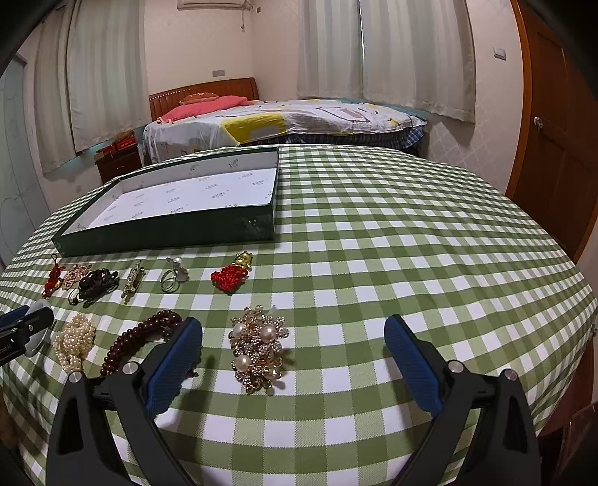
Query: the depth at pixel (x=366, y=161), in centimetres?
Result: Close to 38.2 cm.
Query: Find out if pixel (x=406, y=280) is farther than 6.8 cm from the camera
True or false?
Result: True
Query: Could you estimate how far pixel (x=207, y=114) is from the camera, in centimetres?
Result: It's 166.3 cm away.
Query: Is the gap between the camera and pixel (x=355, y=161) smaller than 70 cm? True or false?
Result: True
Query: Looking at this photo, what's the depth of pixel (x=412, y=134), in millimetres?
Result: About 1156 mm from the camera.
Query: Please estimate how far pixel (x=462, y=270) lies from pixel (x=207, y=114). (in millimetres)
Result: They're about 2170 mm apart.
